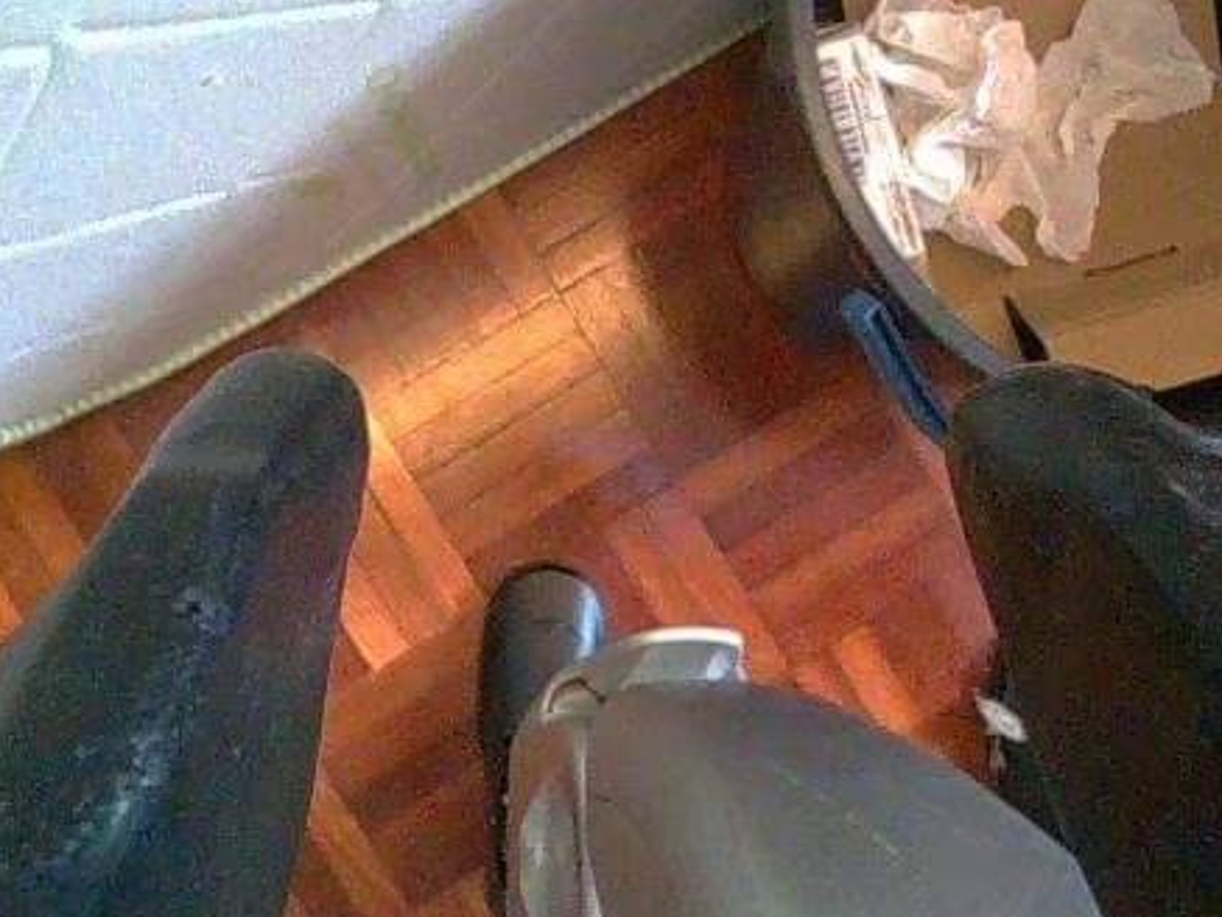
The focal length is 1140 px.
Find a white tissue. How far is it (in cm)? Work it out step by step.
Pixel: (1005, 130)
Endpoints: (894, 110), (1209, 96)
Span in the image = √((1209 − 894)² + (110 − 96)²) = 315 px
Actual span ≈ 14.2 cm
Distance from the camera = focal length × actual span ÷ span in the image = 1140 × 14.2 ÷ 315 = 51.4 cm
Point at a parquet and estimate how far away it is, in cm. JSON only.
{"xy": [577, 370], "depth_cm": 63.6}
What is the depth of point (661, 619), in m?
0.628
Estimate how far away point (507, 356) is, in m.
0.635
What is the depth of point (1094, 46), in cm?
48.7
